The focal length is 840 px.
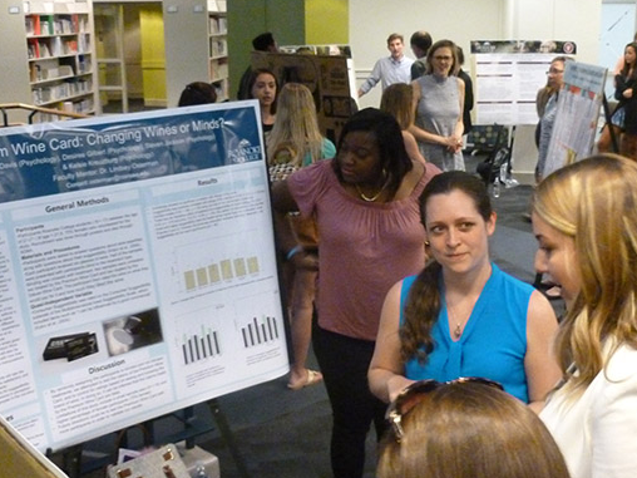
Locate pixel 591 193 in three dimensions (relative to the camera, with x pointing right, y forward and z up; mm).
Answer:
(458, 1393, 76)

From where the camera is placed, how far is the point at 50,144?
2.11 m

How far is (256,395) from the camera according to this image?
4.45 meters

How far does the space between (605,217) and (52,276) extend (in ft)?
4.40

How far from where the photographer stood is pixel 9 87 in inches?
429

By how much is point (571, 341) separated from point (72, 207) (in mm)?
1286

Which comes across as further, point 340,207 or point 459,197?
point 340,207

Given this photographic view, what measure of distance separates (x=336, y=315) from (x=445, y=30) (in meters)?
12.8

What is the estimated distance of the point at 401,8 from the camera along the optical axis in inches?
583

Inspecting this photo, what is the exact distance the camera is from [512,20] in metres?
10.9

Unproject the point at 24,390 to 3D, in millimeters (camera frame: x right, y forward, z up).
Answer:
(-714, 2096, -369)

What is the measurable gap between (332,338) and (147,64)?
6.51m

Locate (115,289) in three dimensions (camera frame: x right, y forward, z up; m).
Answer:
(-0.52, 2.20, -0.13)

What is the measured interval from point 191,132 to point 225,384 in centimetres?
73

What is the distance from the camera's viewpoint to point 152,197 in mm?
2246

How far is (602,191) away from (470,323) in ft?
2.42

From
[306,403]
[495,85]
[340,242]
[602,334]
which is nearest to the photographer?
[602,334]

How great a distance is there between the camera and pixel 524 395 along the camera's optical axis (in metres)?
2.03

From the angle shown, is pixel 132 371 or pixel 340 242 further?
pixel 340 242

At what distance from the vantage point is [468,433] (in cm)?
94

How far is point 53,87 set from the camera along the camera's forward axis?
1165cm

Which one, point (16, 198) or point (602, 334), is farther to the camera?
point (16, 198)

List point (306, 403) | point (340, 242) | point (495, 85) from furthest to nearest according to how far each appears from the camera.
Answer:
point (495, 85)
point (306, 403)
point (340, 242)
